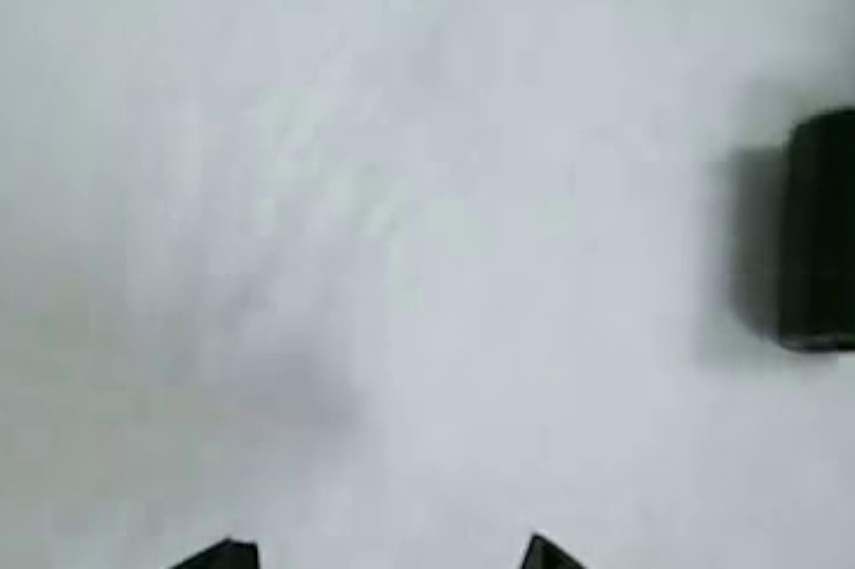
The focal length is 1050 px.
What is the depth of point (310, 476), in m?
0.167
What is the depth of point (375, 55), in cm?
17.7
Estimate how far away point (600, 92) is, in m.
0.180
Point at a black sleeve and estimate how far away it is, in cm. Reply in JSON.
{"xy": [851, 223], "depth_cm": 15.9}
